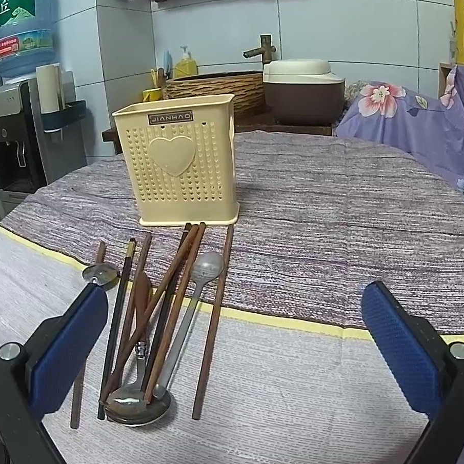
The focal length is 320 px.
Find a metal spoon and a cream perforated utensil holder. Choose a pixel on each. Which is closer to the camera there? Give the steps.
Metal spoon: pixel (208, 262), depth ≈ 32.0 cm
Cream perforated utensil holder: pixel (177, 144), depth ≈ 35.7 cm
Compare the depths: 32.0 < 35.7
Closer: metal spoon
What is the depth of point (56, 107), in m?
0.923
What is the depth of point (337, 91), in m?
0.816
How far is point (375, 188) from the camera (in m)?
0.449
